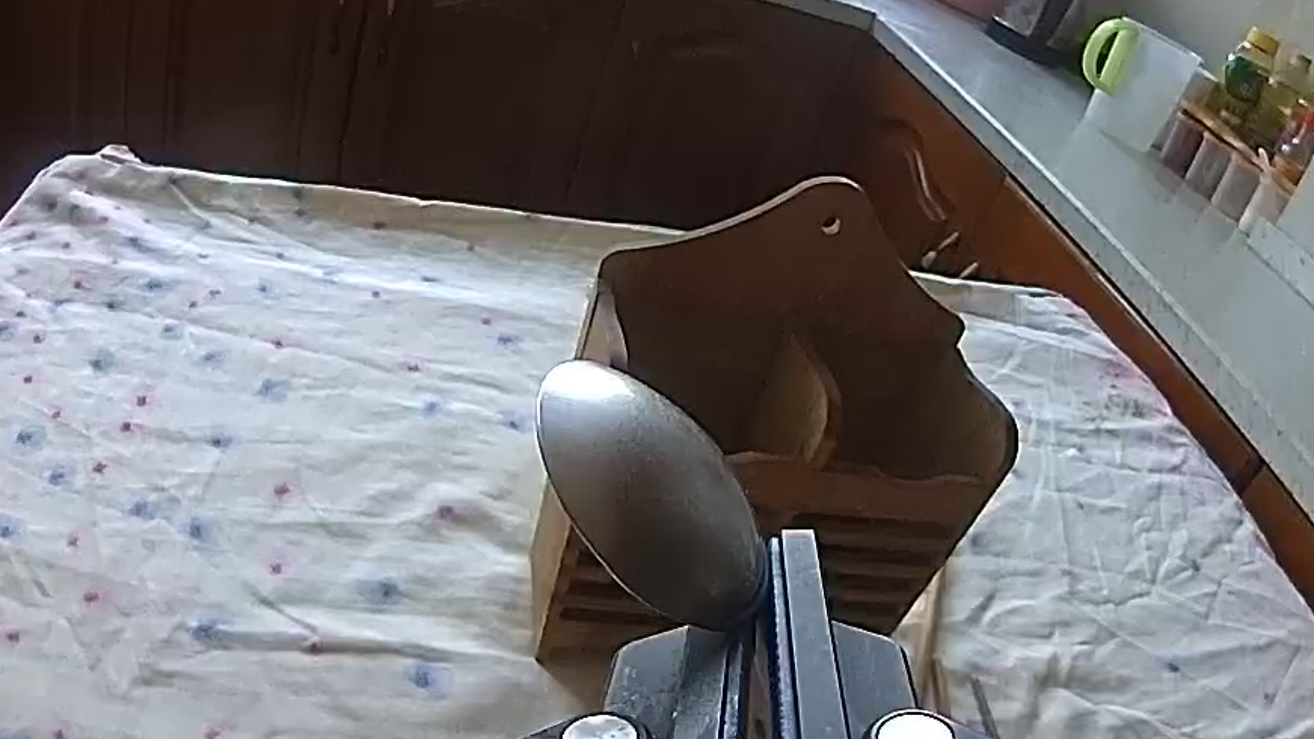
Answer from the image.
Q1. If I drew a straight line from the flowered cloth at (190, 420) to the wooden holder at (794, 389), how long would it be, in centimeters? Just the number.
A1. 26.2

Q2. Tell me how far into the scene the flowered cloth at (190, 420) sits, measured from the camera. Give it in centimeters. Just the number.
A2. 35.4

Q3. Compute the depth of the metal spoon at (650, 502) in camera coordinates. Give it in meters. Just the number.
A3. 0.092

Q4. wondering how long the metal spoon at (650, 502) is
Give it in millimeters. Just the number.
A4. 35

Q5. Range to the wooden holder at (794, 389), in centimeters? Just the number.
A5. 31.8

